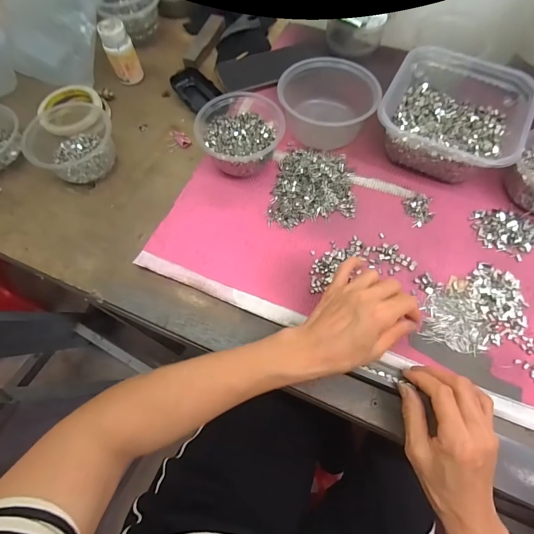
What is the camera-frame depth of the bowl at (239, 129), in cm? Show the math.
Edges: (194, 132), (285, 132)
Physical size across the view ≈ 12.6 cm
Apparent size = 285 - 194 = 91 px
Focal length ≈ 330 px
Depth = focal length · physical size / apparent size = 330 · 12.6 / 91 = 45.7 cm
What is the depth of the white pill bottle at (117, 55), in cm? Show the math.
Edges: (106, 18), (133, 85)
Physical size across the view ≈ 11.7 cm
Apparent size = √((133 - 106)² + (85 - 18)²) = 72 px
Depth = focal length · physical size / apparent size = 330 · 11.7 / 72 = 53.6 cm
